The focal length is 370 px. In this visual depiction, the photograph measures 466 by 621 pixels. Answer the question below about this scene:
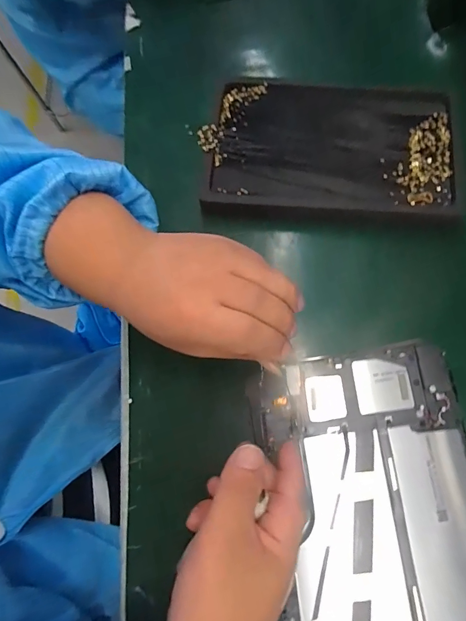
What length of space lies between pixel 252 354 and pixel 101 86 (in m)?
0.767

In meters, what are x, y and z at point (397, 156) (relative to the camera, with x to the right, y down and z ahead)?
(0.162, -0.146, 0.352)

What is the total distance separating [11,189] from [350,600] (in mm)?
321

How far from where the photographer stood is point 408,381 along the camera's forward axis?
0.868 feet

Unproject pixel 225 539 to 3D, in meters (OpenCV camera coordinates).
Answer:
(-0.002, 0.116, 0.177)

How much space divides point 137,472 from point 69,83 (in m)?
0.758

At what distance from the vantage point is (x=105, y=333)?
0.526m

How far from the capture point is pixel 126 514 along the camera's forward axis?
289 millimetres

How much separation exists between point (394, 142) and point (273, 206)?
0.137 meters

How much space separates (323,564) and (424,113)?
419 millimetres

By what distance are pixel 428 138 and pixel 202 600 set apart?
41.5 centimetres

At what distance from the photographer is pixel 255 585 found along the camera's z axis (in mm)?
168

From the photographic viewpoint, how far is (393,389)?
0.868ft

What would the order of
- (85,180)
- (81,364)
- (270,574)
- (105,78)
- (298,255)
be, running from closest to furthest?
(270,574), (85,180), (81,364), (298,255), (105,78)

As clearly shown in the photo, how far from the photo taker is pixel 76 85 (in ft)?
2.571

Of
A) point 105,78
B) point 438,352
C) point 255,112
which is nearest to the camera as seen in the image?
point 438,352

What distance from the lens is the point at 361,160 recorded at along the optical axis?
36.2 cm

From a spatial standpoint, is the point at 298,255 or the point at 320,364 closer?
the point at 320,364

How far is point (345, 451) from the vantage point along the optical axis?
25.5 centimetres

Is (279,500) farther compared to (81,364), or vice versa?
(81,364)

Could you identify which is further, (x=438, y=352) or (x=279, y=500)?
(x=438, y=352)

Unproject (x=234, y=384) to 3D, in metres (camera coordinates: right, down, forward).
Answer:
(0.005, 0.072, 0.347)

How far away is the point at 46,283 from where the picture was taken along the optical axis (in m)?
0.262
